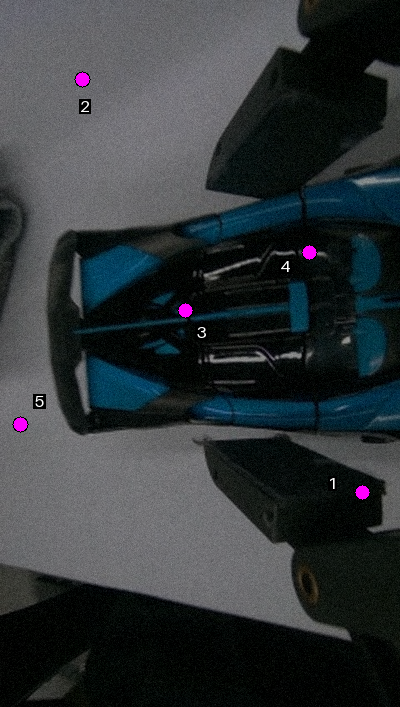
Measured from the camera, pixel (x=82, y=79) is 16 centimetres away.
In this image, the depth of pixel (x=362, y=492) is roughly 7 centimetres.
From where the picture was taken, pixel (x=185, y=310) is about 9 centimetres away.
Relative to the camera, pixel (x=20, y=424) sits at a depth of 19 centimetres.
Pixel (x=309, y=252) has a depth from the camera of 8 centimetres.
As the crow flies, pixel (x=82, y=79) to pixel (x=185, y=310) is 15 centimetres.
